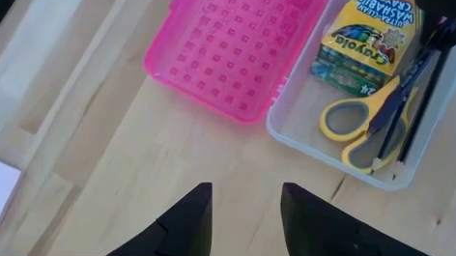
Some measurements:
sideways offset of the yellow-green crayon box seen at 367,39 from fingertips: right: 13.1 centimeters
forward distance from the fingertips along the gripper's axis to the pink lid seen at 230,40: 26.8 centimeters
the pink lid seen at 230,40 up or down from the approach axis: up
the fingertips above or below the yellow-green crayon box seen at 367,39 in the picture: below
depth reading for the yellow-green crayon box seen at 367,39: 29.3 centimeters
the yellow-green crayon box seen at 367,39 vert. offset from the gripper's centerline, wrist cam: up: 5.2 centimeters
